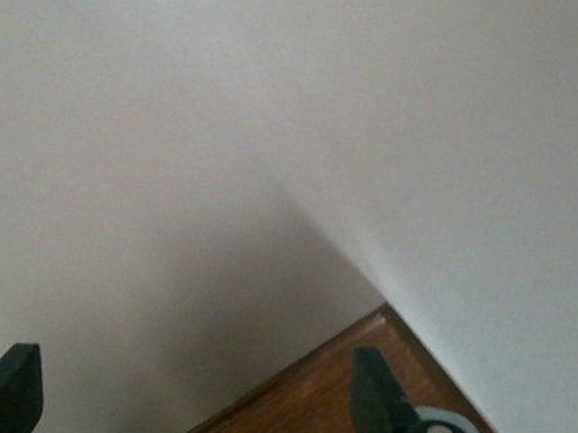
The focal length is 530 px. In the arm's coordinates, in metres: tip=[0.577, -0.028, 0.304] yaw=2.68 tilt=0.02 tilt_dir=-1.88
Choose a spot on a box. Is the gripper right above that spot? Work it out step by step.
Box: at (321, 428)
Where the gripper would land: (219, 218)
Offset right in the picture ≈ 0.072 m
Offset up in the picture ≈ -0.138 m
Picture right, in the arm's axes = (cos(yaw), sin(yaw)) = (cos(2.68), sin(2.68)) = (-0.895, 0.445)
Picture up, in the arm's axes = (-sin(yaw), cos(yaw)) = (-0.445, -0.895)
Move = offset right * picture right + offset up * picture up = 0.072 * (-0.895, 0.445) + (-0.138) * (-0.445, -0.895) = (-0.003, 0.156) m
Goal = tip + move = (0.577, -0.028) + (-0.003, 0.156) = (0.574, 0.128) m
Length of the move = sqrt((-0.003)^2 + 0.156^2) = 0.156 m
Lined up (within 0.02 m)? 0.156 >= 0.02, so no
